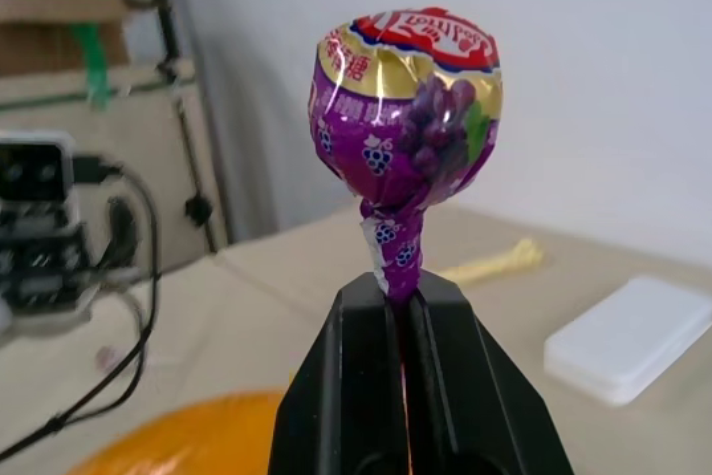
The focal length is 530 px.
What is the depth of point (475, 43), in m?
0.076
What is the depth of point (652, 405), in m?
0.377
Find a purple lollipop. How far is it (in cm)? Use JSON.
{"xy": [407, 106], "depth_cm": 6.9}
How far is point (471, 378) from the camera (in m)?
0.066
